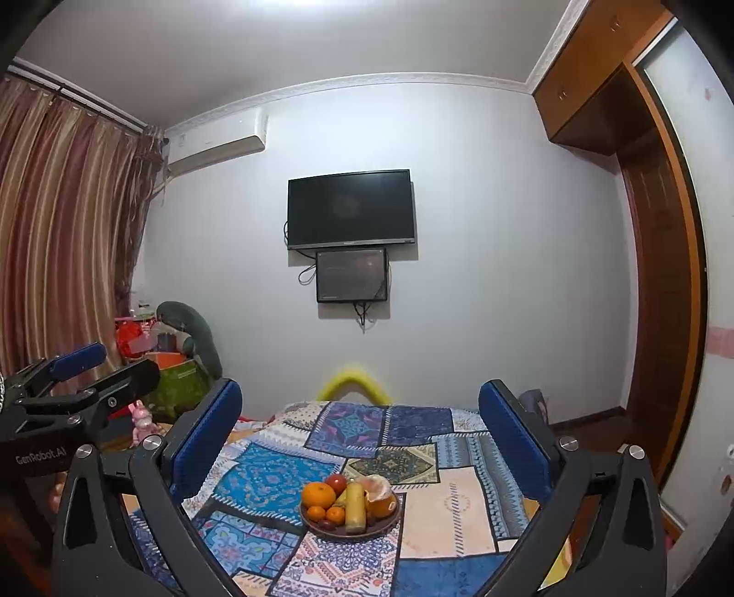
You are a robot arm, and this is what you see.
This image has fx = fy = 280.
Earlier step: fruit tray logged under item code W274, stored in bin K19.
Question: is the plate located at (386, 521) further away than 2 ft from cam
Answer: no

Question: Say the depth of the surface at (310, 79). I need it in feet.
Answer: 5.1 ft

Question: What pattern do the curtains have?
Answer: Vertical stripes

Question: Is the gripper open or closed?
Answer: The gripper is open.

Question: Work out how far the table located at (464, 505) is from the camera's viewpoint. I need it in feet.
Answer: 1.4 ft

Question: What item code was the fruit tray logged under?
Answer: The fruit tray was logged under item code W274.

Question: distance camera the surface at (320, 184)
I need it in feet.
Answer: 5.1 ft

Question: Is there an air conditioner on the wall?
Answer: Yes, there is an air conditioner mounted high on the wall.

